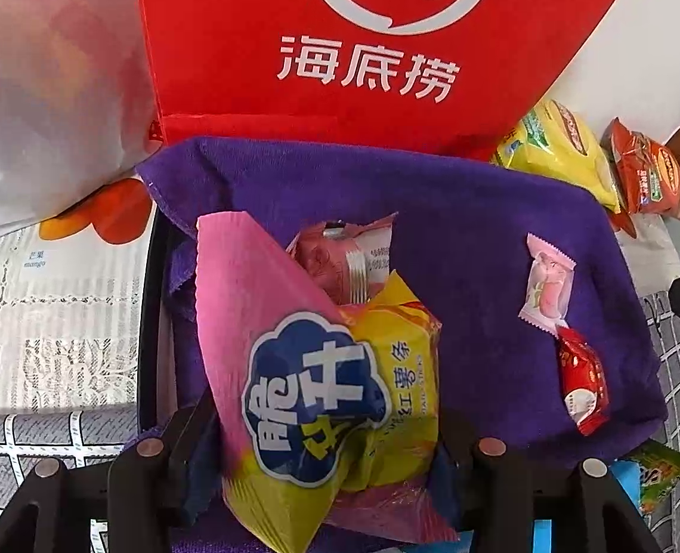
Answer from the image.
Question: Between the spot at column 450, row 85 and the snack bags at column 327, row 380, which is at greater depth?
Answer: the spot at column 450, row 85

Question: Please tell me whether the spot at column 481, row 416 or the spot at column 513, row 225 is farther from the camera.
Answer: the spot at column 513, row 225

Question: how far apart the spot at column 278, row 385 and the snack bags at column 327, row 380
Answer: 1.1 cm

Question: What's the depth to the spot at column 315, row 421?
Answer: 7.7 cm

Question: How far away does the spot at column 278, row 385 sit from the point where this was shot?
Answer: 7.9 cm

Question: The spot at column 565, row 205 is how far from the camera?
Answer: 25.5 cm

